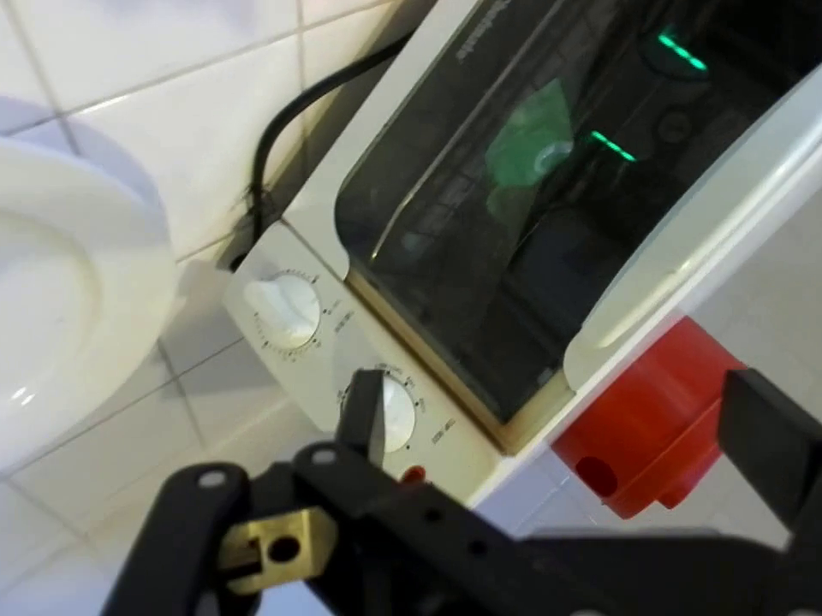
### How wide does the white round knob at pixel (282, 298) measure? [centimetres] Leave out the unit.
3.2

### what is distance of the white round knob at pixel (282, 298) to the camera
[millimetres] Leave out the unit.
329

